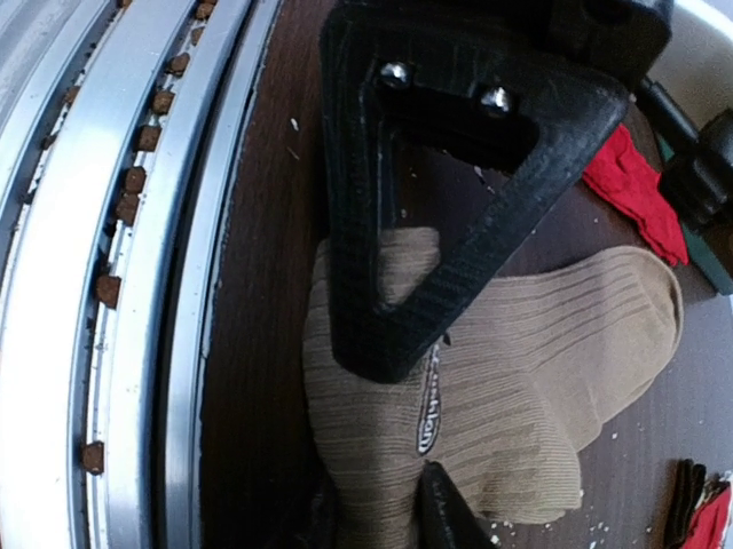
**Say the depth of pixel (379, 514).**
Looks like 7.6 centimetres.

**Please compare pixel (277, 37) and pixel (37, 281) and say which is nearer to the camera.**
pixel (37, 281)

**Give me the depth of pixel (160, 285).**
8.7 centimetres or so.

